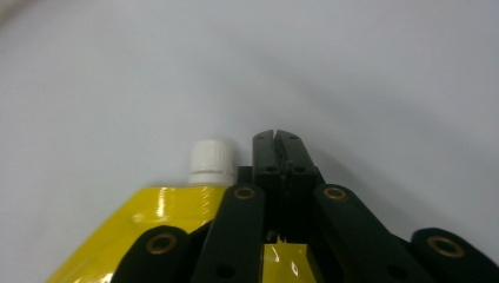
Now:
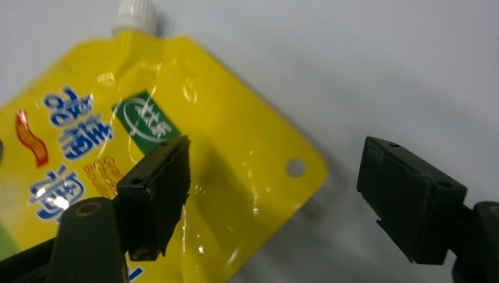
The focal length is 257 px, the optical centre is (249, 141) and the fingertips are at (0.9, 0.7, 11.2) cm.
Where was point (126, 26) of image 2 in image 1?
[201, 184]
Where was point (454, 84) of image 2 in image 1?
out of view
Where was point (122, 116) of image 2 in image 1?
out of view
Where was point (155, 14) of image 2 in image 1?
[231, 148]
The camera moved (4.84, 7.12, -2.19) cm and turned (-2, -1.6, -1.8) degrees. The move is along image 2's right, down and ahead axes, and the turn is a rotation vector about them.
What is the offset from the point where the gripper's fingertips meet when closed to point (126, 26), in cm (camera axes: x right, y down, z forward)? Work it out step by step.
Same point in image 1: (201, 184)
Lens distortion: small
Corrected for the turn = (201, 184) rotated by (2, 1.6, 1.8) degrees = (207, 173)
Parallax in y = 173 - 26 = 147 px
Pixels from centre = 173 - 141 = 32 px
Depth = (focal length * move down - pixels from centre * move ahead) / parallax = (257 * 7.12 - 32 * (-2.19)) / 147 = (1829.84 - (-70.08)) / 147 = 1899.92 / 147 = 12.9 cm
Right of the camera = (x - centre x) * depth / focal length = (126 - 249) * 12.9 / 257 = -6.2 cm
Down from the camera = (y - centre y) * depth / focal length = (26 - 141) * 12.9 / 257 = -5.8 cm
From the fingertips = (right, down, depth) - fingertips = (-6.2, -5.8, 12.9) - (0.9, 0.7, 11.2) = (-7.1, -6.5, 1.7) cm
If I closed now, would that point be between the fingertips? no
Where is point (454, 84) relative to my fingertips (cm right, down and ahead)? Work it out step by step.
Same point in image 1: out of view, so can't triangulate
Estimated depth ~ 12.4 cm
Right of the camera ~ 10.1 cm
Down from the camera ~ -2.8 cm
From the fingertips = (right, down, depth) - fingertips = (10.1, -2.8, 12.4) - (0.9, 0.7, 11.2) = (9.2, -3.5, 1.2) cm
If I closed now, would that point be between the fingertips? no
